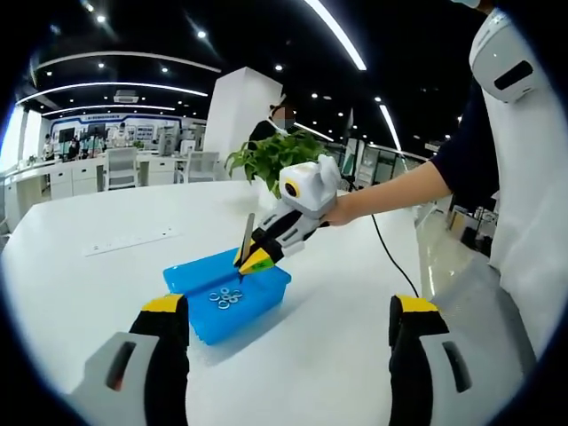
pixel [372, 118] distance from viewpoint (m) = 4.336
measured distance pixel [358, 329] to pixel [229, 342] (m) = 0.196
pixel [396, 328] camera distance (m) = 0.072
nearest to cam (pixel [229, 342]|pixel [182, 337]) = pixel [182, 337]
